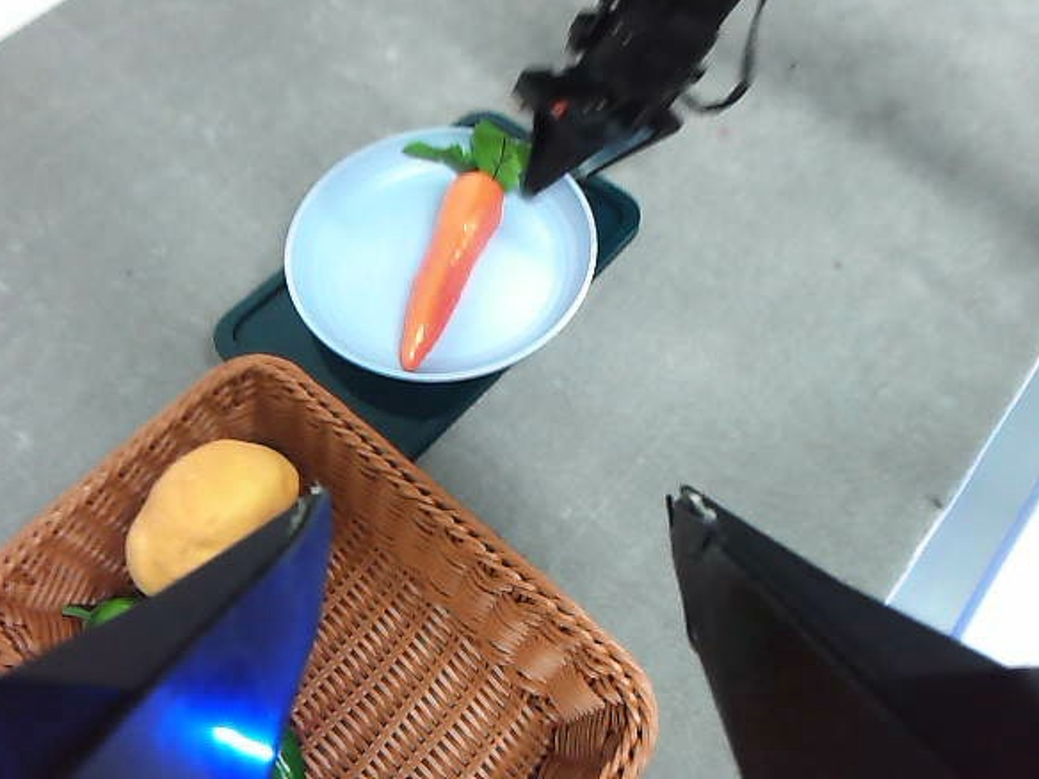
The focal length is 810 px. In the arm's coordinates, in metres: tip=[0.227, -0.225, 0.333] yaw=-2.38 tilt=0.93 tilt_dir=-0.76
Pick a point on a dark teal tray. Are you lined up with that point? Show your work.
Dark teal tray: pixel (411, 413)
Going straight down, the gripper lands at: (551, 751)
Offset right in the image: about -0.078 m
Offset up in the image: about 0.186 m
Image right, in the arm's axes = (cos(yaw), sin(yaw)) = (cos(-2.38), sin(-2.38)) = (-0.724, -0.690)
Image up, in the arm's axes = (-sin(yaw), cos(yaw)) = (0.690, -0.724)
Move = offset right * image right + offset up * image up = -0.078 * (-0.724, -0.690) + 0.186 * (0.690, -0.724) = (0.185, -0.081) m
New position = tip + move = (0.227, -0.225) + (0.185, -0.081) = (0.412, -0.306) m
Length of the move = sqrt(0.185^2 + (-0.081)^2) = 0.202 m
Lined up (within 0.02 m)? 0.202 >= 0.02, so no
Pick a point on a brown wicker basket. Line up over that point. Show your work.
Brown wicker basket: pixel (456, 664)
Going straight down, the gripper lands at: (551, 751)
Offset right in the image: about -0.047 m
Offset up in the image: about 0.041 m
Image right, in the arm's axes = (cos(yaw), sin(yaw)) = (cos(-2.38), sin(-2.38)) = (-0.724, -0.690)
Image up, in the arm's axes = (-sin(yaw), cos(yaw)) = (0.690, -0.724)
Move = offset right * image right + offset up * image up = -0.047 * (-0.724, -0.690) + 0.041 * (0.690, -0.724) = (0.062, 0.003) m
New position = tip + move = (0.227, -0.225) + (0.062, 0.003) = (0.289, -0.222) m
Length of the move = sqrt(0.062^2 + 0.003^2) = 0.062 m
Lined up to begin with (within 0.02 m)? 0.062 >= 0.02, so no
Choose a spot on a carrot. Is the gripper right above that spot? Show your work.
Carrot: pixel (491, 166)
Going straight down, the gripper lands at: (551, 751)
Offset right in the image: about -0.025 m
Offset up in the image: about 0.349 m
Image right, in the arm's axes = (cos(yaw), sin(yaw)) = (cos(-2.38), sin(-2.38)) = (-0.724, -0.690)
Image up, in the arm's axes = (-sin(yaw), cos(yaw)) = (0.690, -0.724)
Move = offset right * image right + offset up * image up = -0.025 * (-0.724, -0.690) + 0.349 * (0.690, -0.724) = (0.259, -0.235) m
New position = tip + move = (0.227, -0.225) + (0.259, -0.235) = (0.486, -0.460) m
Length of the move = sqrt(0.259^2 + (-0.235)^2) = 0.350 m
Lined up (within 0.02 m)? 0.350 >= 0.02, so no
